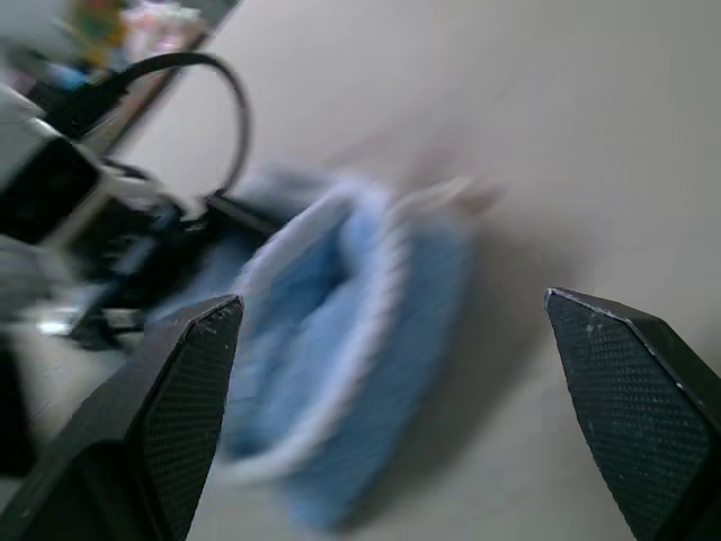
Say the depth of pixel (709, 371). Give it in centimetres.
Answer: 6.5 cm.
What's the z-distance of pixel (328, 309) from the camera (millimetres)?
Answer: 153 mm.
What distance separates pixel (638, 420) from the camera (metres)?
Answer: 0.069 m.
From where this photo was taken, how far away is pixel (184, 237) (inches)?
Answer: 7.5 in.
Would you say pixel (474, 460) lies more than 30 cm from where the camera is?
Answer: No.
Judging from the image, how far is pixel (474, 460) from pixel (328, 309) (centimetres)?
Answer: 6.5 cm.
